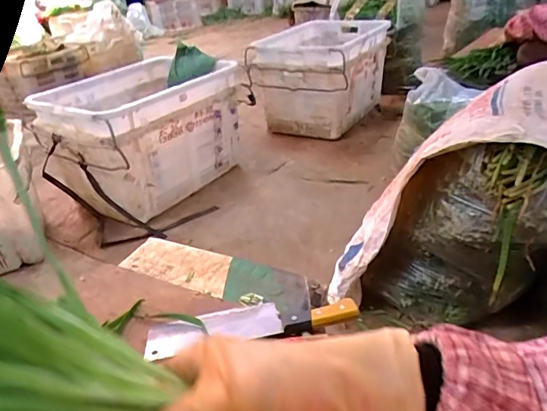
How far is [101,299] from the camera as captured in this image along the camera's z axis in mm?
650

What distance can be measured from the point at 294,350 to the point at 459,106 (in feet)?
4.217

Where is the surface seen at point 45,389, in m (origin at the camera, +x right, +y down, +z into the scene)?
(-0.102, 0.082, 0.202)

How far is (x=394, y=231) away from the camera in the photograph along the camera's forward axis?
0.970m

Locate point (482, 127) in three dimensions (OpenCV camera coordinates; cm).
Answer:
(37.2, -13.9, 80.5)

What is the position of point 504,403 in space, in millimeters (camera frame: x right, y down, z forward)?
(124, 106, 243)

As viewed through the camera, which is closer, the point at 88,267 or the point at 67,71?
the point at 88,267

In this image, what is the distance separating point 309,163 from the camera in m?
1.797

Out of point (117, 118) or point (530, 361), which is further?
point (117, 118)

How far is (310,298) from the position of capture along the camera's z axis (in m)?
0.652

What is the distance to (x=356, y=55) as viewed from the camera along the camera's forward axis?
1829 millimetres

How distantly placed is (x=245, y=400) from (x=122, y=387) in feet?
0.200

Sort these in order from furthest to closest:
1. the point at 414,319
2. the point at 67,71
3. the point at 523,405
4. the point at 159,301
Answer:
the point at 67,71, the point at 414,319, the point at 159,301, the point at 523,405

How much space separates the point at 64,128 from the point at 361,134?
3.902 ft

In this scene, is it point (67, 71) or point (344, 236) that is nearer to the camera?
point (344, 236)

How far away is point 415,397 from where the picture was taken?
0.243m

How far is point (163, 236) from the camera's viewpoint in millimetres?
1425

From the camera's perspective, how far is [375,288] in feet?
3.630

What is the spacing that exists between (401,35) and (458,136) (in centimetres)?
158.6

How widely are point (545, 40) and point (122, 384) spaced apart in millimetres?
1765

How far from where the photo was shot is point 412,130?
58.41 inches

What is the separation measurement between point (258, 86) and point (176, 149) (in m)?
0.637

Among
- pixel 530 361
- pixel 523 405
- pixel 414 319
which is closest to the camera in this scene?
pixel 523 405
